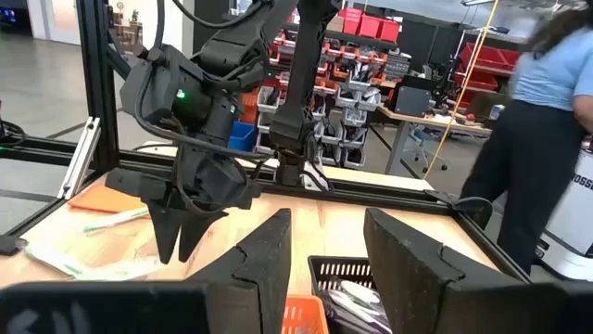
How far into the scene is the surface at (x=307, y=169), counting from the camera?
0.650 m
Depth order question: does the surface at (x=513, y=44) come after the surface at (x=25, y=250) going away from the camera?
Yes
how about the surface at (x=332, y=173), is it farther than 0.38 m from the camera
Yes
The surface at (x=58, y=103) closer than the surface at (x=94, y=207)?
No
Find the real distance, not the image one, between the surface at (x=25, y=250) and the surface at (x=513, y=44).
5.295 m
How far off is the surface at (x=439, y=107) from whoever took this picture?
2.518 m
